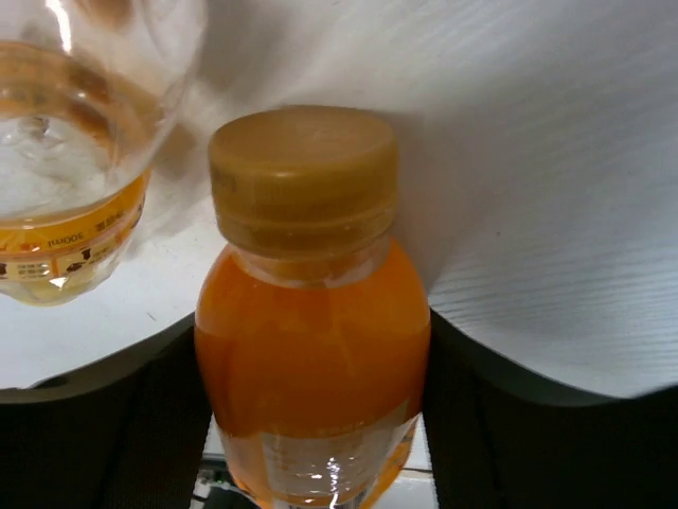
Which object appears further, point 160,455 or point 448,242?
point 448,242

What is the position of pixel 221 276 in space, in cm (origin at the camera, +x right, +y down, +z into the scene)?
(-2.9, 0.4, 10.3)

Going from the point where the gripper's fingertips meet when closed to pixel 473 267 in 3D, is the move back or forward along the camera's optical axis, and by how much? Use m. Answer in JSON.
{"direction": "back", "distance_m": 0.021}

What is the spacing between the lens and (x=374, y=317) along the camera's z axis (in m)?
0.10

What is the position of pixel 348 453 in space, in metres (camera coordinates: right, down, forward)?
(0.002, 0.049, 0.105)

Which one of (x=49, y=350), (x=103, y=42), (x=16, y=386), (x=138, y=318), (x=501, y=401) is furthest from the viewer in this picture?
(x=16, y=386)

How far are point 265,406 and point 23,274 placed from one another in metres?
0.07

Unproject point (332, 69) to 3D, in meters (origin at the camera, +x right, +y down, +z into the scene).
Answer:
(-0.002, -0.043, 0.094)

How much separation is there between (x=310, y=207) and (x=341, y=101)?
0.106 ft

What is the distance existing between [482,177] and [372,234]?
33mm

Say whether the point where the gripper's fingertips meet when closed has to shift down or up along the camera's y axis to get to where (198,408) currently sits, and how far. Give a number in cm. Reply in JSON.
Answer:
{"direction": "down", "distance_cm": 2.2}

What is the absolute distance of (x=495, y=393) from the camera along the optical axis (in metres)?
0.07

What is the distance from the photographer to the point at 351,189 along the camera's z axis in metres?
0.08

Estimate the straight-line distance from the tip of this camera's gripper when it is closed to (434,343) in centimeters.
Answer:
5.1

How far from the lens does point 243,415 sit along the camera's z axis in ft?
0.33

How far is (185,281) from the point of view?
0.18 meters

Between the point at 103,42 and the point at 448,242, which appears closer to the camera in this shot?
the point at 103,42

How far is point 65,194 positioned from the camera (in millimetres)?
92

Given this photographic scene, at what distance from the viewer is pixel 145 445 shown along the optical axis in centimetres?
7.8

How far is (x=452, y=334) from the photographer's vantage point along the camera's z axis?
0.354 ft

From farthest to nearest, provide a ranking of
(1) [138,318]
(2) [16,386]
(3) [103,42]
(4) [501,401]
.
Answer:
(2) [16,386]
(1) [138,318]
(3) [103,42]
(4) [501,401]

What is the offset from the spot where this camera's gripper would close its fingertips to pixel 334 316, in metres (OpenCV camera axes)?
(0.005, -0.004, -0.055)

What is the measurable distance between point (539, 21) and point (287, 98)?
56 millimetres

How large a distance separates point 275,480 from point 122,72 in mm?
111

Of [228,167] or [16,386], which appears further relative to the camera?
[16,386]

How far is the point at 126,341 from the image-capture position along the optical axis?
25.9cm

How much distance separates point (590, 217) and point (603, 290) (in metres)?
0.03
